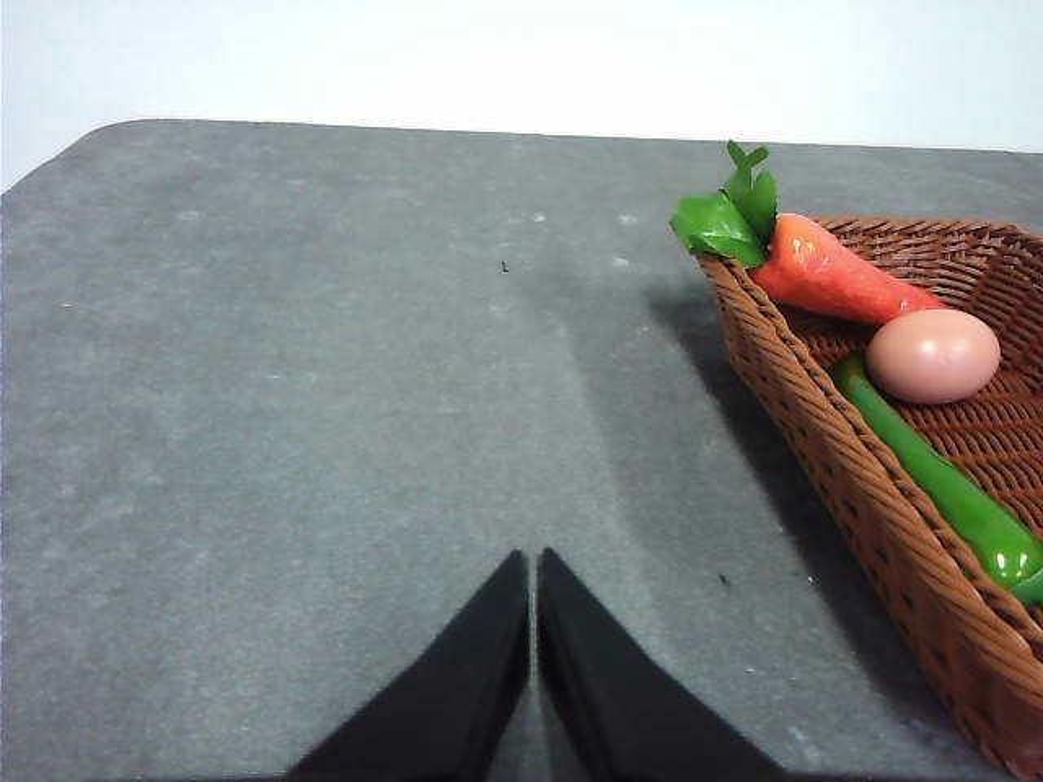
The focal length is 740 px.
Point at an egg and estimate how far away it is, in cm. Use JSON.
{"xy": [929, 357], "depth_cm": 33.3}
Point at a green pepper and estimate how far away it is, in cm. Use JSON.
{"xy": [1004, 544], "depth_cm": 23.3}
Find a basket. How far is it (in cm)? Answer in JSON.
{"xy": [975, 642], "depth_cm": 18.0}
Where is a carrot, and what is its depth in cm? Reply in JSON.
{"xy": [794, 259], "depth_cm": 36.3}
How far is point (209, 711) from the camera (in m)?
0.225
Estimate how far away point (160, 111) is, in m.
0.682
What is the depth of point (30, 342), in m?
0.379
